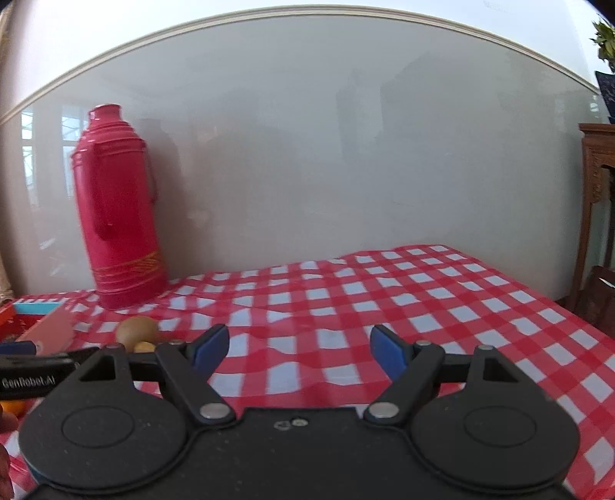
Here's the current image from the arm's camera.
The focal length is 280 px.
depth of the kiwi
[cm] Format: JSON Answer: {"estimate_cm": 29.1}
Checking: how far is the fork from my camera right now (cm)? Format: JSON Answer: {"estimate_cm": null}
